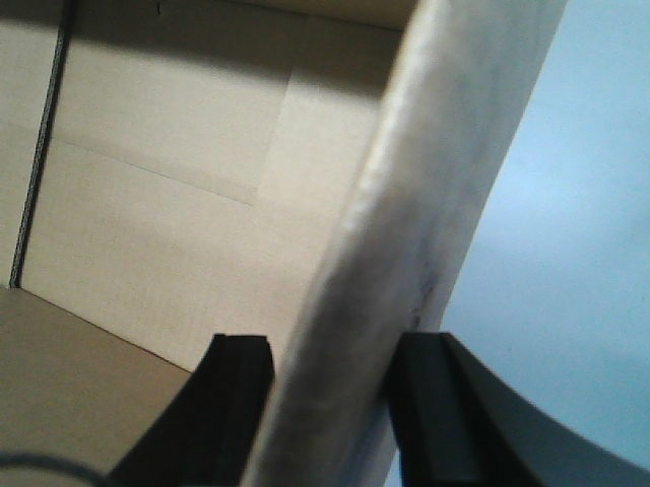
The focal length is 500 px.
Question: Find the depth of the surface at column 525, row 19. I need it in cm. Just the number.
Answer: 13.8

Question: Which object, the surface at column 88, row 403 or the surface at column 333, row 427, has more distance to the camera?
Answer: surface at column 88, row 403

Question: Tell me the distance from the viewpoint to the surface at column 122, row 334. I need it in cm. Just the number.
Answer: 36.1

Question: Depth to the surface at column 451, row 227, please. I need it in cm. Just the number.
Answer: 14.2

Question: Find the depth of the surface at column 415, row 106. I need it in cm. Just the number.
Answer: 8.4

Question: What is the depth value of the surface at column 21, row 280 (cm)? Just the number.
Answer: 39.5

